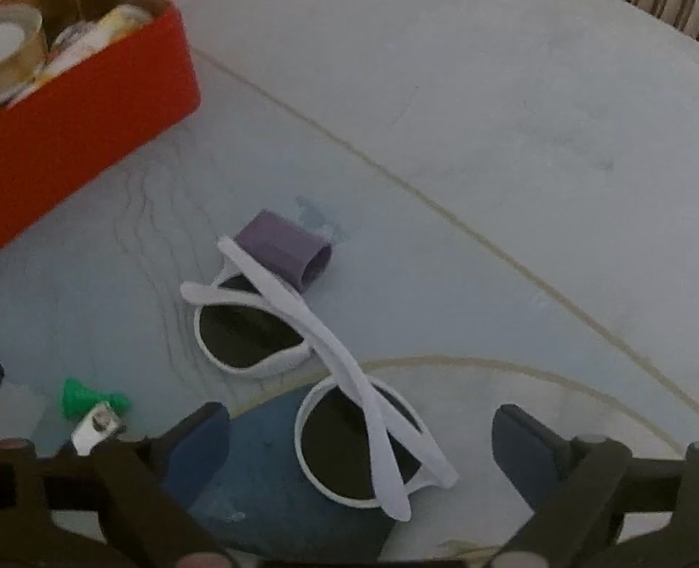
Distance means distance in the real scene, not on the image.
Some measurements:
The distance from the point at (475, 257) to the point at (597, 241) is 6 centimetres.
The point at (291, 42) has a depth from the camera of 32 centimetres.
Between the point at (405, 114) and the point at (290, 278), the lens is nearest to the point at (290, 278).
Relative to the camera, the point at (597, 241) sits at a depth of 22 centimetres.
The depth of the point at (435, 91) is 29 centimetres.
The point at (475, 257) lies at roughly 22 centimetres from the camera.
